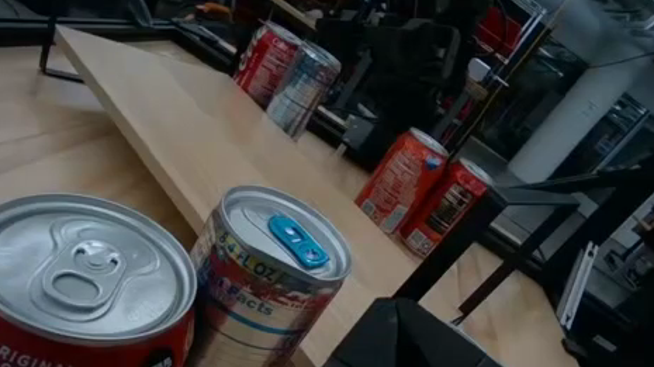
How long is the red Coke can @ (269, 55), measured along its longest visible side in inches? Round it. Write numbers in words. -> Three inches
Width across the silver can @ (315, 68), please. Use inches. Round it. Write numbers in words. -> Two inches
Before the grasp: does the red Coke can @ (269, 55) fit within a 1.3 inches grip aperture? -> No
